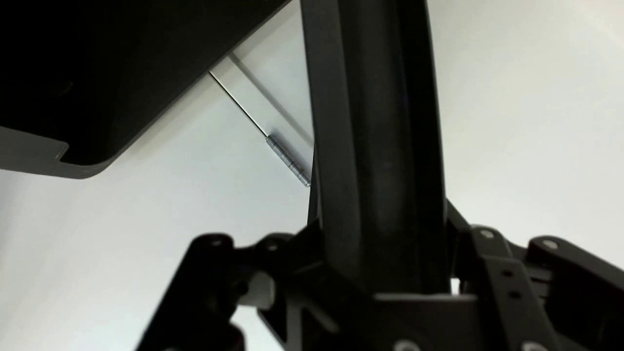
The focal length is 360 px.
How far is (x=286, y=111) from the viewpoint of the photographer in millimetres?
719

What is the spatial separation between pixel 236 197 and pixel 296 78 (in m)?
0.268

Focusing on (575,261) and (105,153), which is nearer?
(575,261)

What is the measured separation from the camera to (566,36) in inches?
25.18

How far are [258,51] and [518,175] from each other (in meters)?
0.550

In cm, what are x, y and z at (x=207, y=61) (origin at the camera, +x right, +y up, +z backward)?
(-19.4, 20.8, -64.3)

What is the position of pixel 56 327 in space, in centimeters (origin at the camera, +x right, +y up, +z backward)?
(-50.4, -29.3, -69.7)

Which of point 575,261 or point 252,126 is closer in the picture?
point 575,261

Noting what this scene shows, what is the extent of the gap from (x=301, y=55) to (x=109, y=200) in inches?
18.99

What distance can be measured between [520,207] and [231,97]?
58.2 cm

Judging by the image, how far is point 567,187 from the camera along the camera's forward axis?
0.614m

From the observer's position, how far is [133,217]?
2.320 ft

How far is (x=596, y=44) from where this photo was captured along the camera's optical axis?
632mm

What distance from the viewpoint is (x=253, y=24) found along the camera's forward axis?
637mm

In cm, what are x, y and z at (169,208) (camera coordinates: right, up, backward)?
(-28.8, -6.3, -70.3)

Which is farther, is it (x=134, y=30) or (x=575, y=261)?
(x=134, y=30)

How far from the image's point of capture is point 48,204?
2.376ft

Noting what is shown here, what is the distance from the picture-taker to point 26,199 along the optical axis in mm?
729

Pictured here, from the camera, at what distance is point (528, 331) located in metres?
0.074

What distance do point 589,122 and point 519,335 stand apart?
70.5 cm
